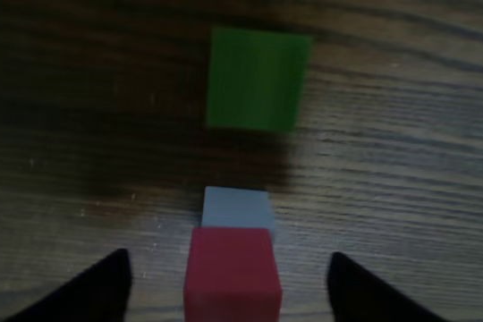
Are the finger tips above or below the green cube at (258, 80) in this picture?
below
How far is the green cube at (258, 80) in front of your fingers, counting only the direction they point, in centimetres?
1.0 cm
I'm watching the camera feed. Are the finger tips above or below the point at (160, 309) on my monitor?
above
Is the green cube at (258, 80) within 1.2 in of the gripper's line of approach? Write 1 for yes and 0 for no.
0
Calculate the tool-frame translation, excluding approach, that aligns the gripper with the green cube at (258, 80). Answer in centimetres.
0.8 cm to the right, then 6.0 cm up
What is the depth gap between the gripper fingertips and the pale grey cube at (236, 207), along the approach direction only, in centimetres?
2.0 cm
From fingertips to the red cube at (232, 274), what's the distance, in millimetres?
19 mm
